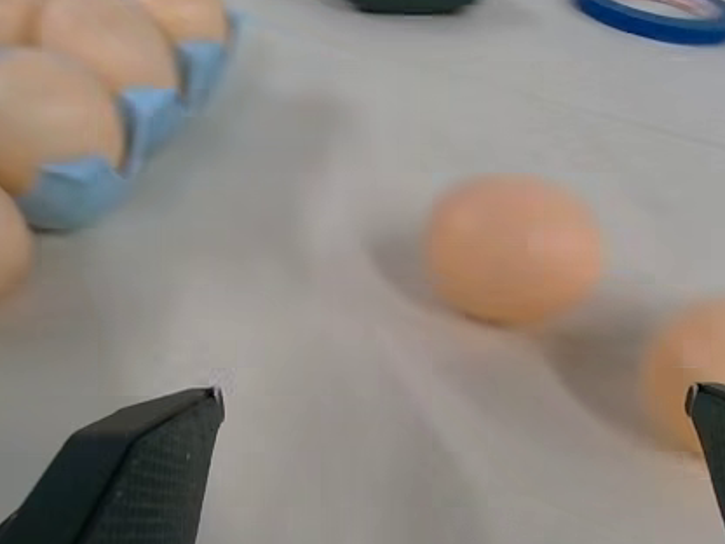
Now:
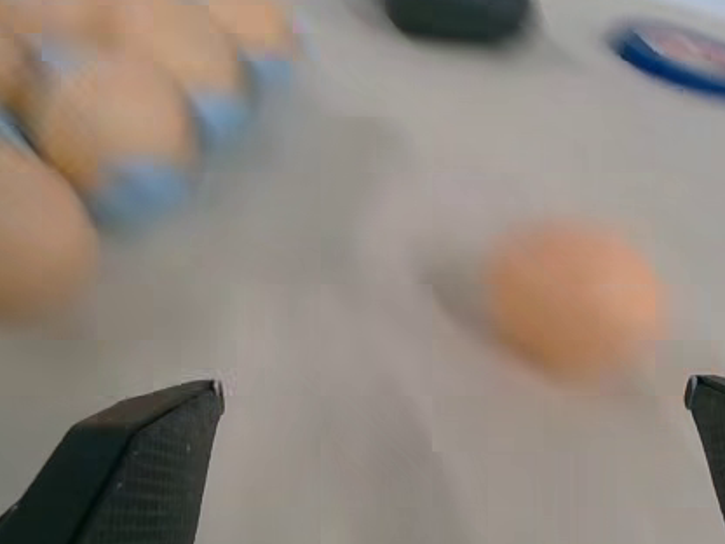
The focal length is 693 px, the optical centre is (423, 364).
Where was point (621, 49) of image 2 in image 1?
[580, 2]
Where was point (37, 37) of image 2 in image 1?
out of view
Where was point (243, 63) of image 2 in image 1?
[176, 51]
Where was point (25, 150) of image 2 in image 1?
out of view
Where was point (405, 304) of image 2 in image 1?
[355, 278]
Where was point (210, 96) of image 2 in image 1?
[143, 88]
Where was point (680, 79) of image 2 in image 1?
[639, 26]
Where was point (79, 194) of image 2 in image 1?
[17, 197]
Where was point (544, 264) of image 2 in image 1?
[482, 227]
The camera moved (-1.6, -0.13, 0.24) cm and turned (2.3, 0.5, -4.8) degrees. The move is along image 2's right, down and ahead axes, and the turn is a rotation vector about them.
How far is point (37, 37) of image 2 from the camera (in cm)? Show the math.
In image 1: out of view, so can't triangulate
Depth by eye ~ 21.5 cm
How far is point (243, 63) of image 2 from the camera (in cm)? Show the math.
In image 1: (176, 51)
Lens distortion: small
With the camera's turn undone = (176, 51) rotated by (-2.3, -0.5, 4.8) degrees = (199, 64)
Parallax in x = 199 - 243 = -44 px
Pixels from centre = 199 - 423 = -224 px
Depth = (focal length * move right - pixels from centre * move ahead) / parallax = (693 * (-1.6) - (-224) * 0.24) / (-44) = (-1108.8 - (-53.76)) / (-44) = -1055.04 / (-44) = 24.0 cm
